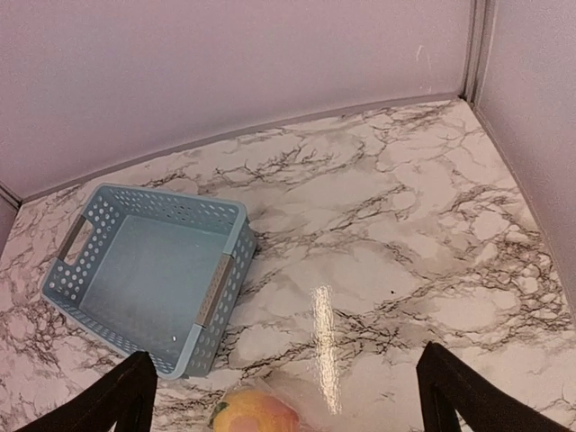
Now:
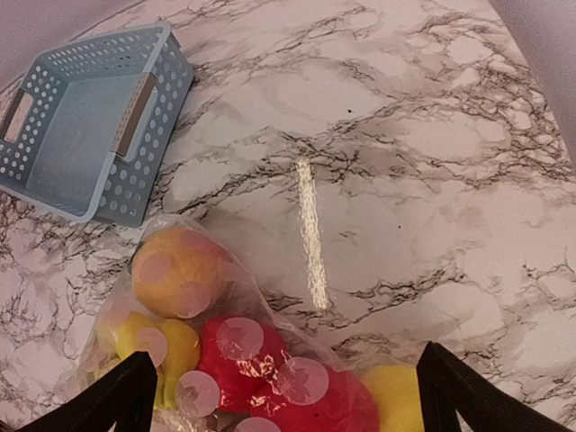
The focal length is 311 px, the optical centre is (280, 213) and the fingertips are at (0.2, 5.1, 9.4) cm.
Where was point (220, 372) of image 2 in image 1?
out of view
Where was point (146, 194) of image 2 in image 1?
[214, 350]
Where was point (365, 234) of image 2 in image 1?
[402, 394]
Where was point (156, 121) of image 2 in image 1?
[227, 291]
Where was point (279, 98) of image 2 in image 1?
[333, 277]
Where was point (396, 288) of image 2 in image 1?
out of view
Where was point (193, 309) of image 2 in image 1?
out of view
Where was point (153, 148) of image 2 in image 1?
[223, 312]
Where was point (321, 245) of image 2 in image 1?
[367, 403]
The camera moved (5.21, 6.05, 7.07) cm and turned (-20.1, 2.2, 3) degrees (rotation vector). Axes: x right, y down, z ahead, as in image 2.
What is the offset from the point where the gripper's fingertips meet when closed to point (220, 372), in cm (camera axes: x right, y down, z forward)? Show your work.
In image 1: out of view, so can't triangulate
Depth by eye ~ 16.1 cm
Right of the camera ~ -3.5 cm
Down from the camera ~ 9.1 cm
Offset = (right, down, depth) - fingertips = (-3.5, 9.1, 16.1) - (0.2, 5.1, 9.4) = (-3.7, 4.0, 6.7) cm
Between the fingers? no
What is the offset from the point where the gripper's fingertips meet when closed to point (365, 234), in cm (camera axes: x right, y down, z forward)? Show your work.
In image 1: (402, 394)
Lens distortion: too large to triangulate
Depth by eye ~ 25.4 cm
Right of the camera ~ 7.1 cm
Down from the camera ~ 1.7 cm
Offset = (right, down, depth) - fingertips = (7.1, 1.7, 25.4) - (0.2, 5.1, 9.4) = (6.9, -3.4, 16.0) cm
Between the fingers? no
